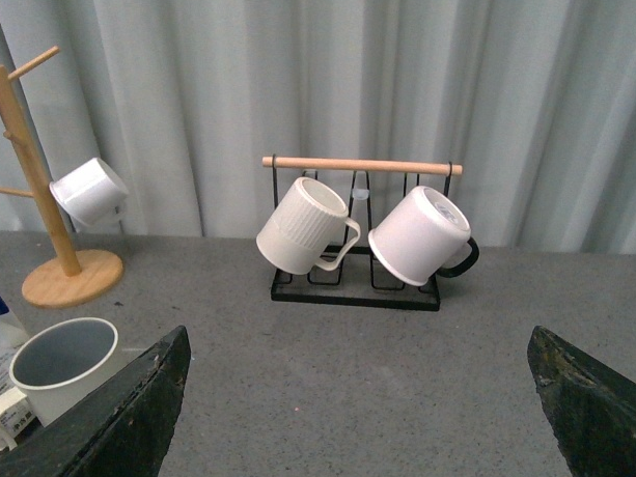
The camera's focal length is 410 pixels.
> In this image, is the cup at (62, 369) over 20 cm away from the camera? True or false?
true
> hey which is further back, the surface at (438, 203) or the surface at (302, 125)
the surface at (302, 125)
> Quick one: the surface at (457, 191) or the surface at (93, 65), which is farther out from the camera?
the surface at (457, 191)
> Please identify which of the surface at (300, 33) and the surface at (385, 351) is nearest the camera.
the surface at (385, 351)
